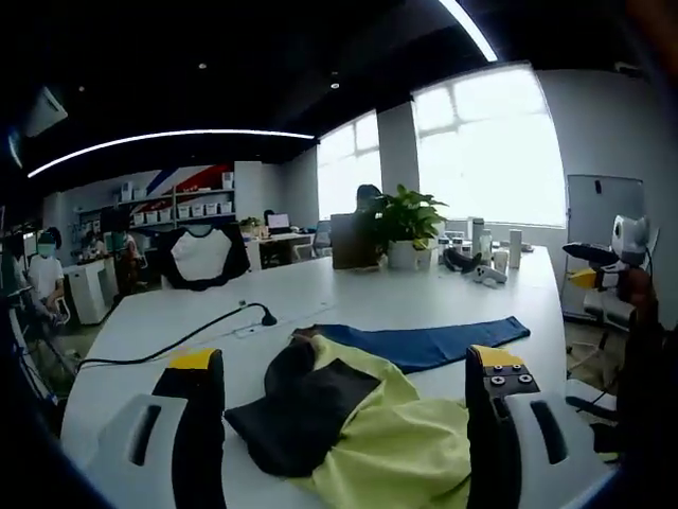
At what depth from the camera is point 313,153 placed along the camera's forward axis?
4375 millimetres

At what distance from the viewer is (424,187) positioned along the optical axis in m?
2.562

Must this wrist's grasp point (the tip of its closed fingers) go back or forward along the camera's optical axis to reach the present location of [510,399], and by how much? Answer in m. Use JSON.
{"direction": "back", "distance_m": 0.074}

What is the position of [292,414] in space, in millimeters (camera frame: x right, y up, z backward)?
(-63, -186, -200)

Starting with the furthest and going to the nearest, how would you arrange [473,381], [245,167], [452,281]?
[245,167], [452,281], [473,381]

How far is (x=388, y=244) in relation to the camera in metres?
0.973

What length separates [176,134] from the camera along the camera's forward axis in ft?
7.709

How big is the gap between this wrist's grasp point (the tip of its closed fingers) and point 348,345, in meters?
0.292

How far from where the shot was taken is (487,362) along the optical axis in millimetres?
78

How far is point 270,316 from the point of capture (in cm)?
48.8

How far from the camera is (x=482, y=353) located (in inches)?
3.39

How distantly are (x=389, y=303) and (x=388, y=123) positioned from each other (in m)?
2.964

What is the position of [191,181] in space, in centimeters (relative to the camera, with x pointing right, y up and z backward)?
(-348.8, 156.5, -388.4)

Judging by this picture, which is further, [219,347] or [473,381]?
[219,347]

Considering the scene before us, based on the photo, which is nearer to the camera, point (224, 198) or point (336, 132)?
point (336, 132)

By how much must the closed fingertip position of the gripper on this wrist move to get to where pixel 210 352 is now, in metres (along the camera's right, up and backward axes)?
(-0.070, -0.003, 0.032)

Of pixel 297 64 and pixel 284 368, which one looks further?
pixel 297 64

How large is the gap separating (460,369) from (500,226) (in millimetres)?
2166

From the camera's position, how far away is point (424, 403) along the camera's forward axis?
21.4cm

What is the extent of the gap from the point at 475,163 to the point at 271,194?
452.4 centimetres

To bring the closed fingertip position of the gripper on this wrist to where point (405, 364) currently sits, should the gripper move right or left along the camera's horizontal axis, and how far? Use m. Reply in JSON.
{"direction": "right", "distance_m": 0.096}

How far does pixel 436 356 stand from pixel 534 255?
124.8 cm

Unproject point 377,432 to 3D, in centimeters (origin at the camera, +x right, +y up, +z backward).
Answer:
(3.2, -18.9, -17.5)

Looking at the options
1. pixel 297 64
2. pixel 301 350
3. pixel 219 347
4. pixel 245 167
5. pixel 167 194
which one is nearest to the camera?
pixel 301 350

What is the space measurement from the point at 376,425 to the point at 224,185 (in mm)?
5194

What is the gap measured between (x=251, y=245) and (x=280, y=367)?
8.804 feet

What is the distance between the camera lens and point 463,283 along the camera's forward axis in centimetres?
69.4
